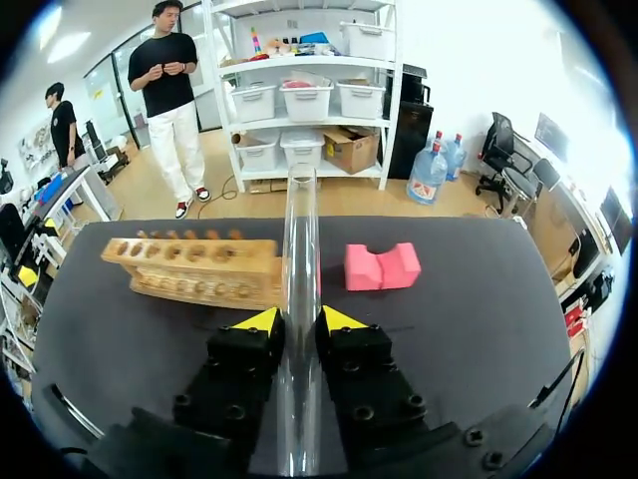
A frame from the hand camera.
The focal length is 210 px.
the surface at (333, 154)/the surface at (213, 247) farther from lens: the surface at (333, 154)
depth to the surface at (298, 128): 1.52 m
range to the surface at (192, 321): 0.21 m
the surface at (415, 147) range from camera: 1.45 m
distance camera to the surface at (161, 213): 1.59 m
